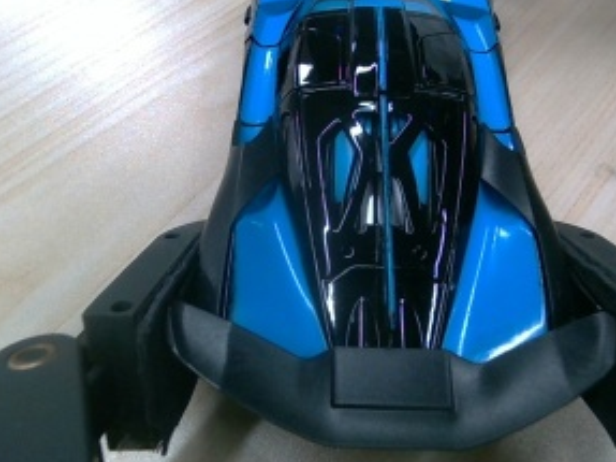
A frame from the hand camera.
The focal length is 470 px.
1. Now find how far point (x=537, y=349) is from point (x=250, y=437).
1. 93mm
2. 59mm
2.
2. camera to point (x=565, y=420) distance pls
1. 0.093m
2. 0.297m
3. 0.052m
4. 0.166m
1.
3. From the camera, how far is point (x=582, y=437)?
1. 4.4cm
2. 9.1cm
2.
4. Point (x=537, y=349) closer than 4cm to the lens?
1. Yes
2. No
2.
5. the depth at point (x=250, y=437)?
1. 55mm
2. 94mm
2.
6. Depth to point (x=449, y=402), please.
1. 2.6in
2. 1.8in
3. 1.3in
1.
